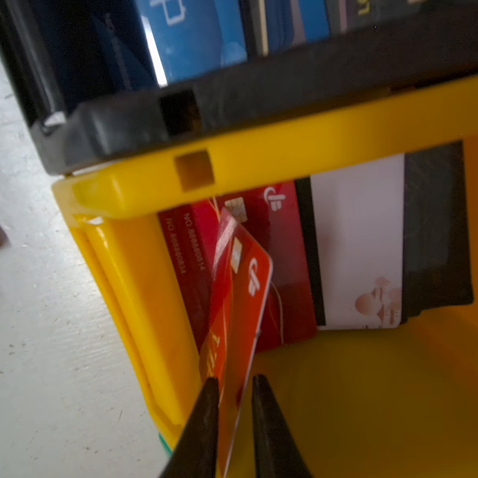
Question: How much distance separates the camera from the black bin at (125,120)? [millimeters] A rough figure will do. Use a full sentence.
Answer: From the lens, the black bin at (125,120) is about 48 millimetres away.

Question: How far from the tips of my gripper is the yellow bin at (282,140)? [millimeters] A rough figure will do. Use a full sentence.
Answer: The gap between the jaw tips and the yellow bin at (282,140) is about 81 millimetres.

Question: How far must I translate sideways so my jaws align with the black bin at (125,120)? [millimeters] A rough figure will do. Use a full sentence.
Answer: The off-center distance of the black bin at (125,120) from the gripper centerline is 19 millimetres left.

